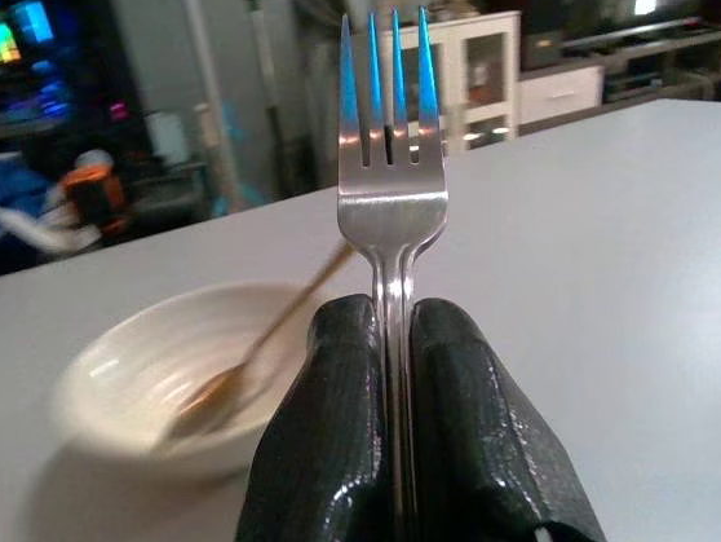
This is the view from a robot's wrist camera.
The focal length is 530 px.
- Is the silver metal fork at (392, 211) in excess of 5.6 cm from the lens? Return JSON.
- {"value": true}
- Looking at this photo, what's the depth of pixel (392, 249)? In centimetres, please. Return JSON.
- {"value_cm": 11.7}
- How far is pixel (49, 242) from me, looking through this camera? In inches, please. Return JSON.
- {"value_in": 26.7}
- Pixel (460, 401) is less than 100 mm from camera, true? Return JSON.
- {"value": true}
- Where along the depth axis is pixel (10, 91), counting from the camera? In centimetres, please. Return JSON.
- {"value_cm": 100.3}
